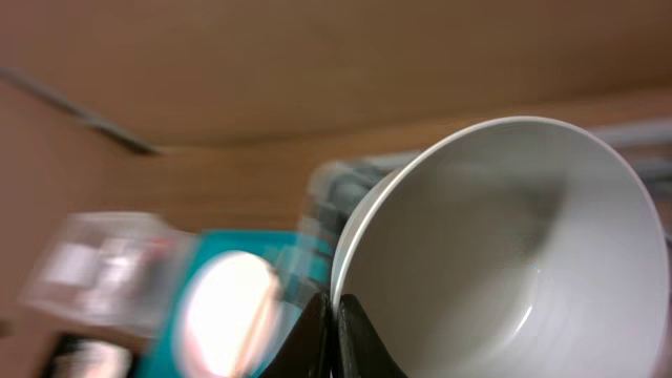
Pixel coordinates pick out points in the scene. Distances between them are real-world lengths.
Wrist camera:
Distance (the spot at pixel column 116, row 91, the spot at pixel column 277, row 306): 57 cm
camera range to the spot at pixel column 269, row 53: 46 cm
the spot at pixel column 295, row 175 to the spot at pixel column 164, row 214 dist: 36 cm
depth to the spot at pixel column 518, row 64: 38 cm
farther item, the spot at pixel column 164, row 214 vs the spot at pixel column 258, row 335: the spot at pixel column 164, row 214
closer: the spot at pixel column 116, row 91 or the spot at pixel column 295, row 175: the spot at pixel column 295, row 175
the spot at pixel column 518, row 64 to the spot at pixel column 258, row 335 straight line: 46 cm
